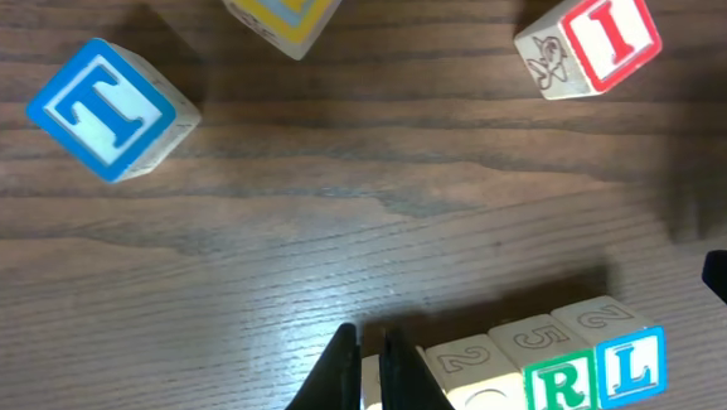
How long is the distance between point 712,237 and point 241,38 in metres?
0.23

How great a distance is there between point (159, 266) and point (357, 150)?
0.285 feet

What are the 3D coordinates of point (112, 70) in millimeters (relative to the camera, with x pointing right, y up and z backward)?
(-70, 38, -114)

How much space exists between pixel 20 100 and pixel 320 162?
0.340 feet

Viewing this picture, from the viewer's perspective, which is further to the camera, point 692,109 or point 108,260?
point 692,109

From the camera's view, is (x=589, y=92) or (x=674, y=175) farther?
(x=674, y=175)

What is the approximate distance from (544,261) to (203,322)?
0.14 metres

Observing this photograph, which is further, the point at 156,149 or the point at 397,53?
the point at 397,53

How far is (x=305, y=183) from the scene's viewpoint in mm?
158

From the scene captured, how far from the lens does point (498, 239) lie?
0.17m

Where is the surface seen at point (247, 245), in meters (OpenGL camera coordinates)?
(-0.045, -0.016, -0.158)

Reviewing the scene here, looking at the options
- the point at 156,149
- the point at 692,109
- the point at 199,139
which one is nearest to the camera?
the point at 156,149

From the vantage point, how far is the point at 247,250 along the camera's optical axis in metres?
0.16

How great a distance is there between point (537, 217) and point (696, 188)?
0.08 metres

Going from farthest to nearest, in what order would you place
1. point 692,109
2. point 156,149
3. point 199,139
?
point 692,109
point 199,139
point 156,149

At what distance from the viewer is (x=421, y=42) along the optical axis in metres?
0.15

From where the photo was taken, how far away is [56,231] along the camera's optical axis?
0.483 feet

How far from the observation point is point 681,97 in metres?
0.17

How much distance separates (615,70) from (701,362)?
0.17 metres

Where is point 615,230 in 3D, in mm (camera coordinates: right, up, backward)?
(113, -11, -182)

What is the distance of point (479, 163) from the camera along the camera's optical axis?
0.17 m

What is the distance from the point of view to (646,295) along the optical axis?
0.625 feet

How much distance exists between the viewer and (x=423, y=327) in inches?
6.92
